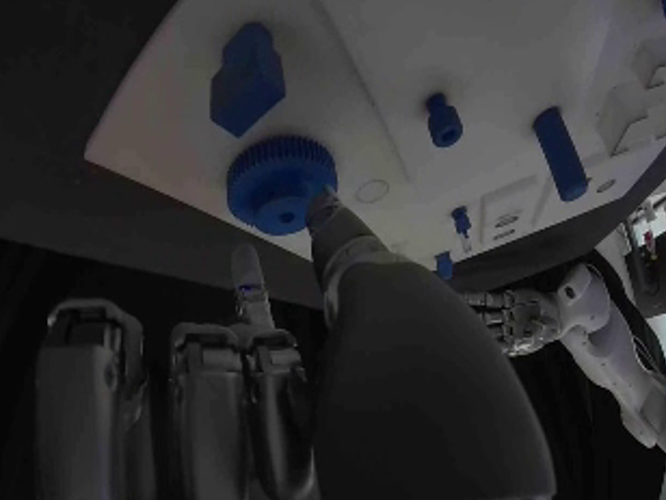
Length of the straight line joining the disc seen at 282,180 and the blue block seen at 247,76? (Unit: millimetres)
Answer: 62 mm
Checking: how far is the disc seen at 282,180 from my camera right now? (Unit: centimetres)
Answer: 13.3 cm
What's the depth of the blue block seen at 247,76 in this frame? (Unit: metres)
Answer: 0.071 m
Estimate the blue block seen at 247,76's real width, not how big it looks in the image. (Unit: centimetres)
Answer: 2.6 cm
